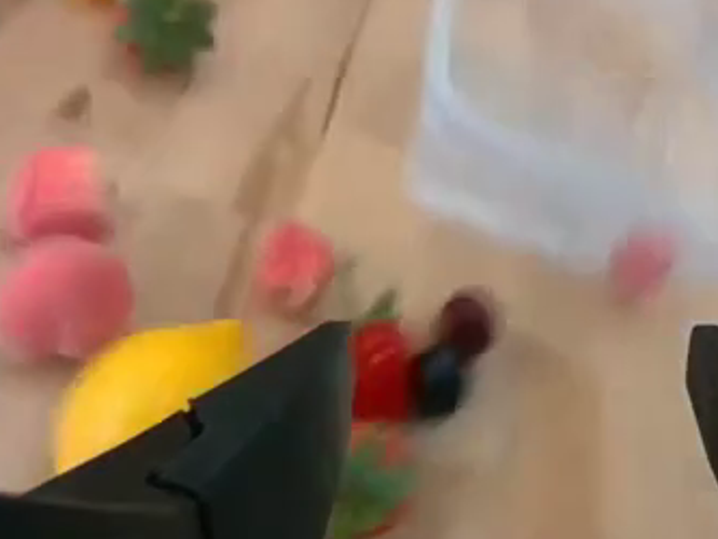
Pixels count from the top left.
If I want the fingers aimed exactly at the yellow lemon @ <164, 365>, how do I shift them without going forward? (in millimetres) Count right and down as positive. (-81, 31)
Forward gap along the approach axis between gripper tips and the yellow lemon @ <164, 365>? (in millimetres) 48
